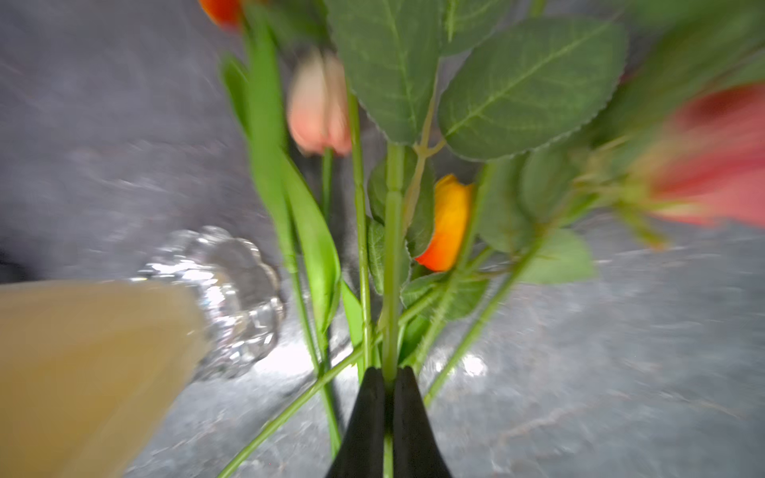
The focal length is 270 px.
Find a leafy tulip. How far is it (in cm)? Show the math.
Position in the image: (317, 110)
Edges: (287, 108), (346, 102)
Size in pixels = √((346 − 287)² + (108 − 102)²) = 59 px
Actual size ≈ 2.8 cm
Distance from the camera = focal length × actual size ÷ size in pixels = 270 × 2.8 ÷ 59 = 12.8 cm
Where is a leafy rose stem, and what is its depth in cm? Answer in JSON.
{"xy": [428, 297], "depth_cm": 13.8}
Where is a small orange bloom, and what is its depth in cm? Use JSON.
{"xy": [452, 193], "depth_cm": 12.6}
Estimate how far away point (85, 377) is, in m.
0.079
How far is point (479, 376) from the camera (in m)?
0.163
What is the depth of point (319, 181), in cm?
15.7
